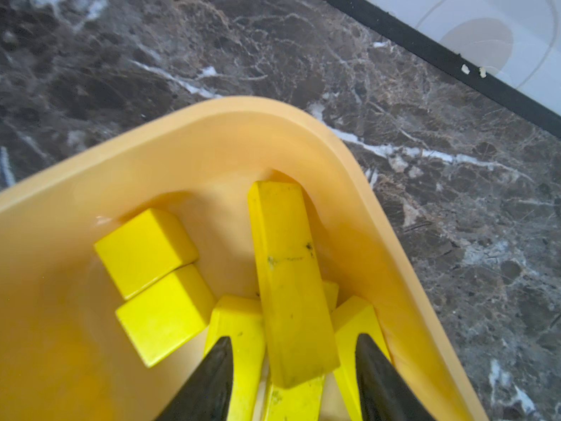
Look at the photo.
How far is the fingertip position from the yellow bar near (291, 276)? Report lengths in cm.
3.1 centimeters

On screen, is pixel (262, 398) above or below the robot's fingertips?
below

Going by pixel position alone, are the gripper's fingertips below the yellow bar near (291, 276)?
yes

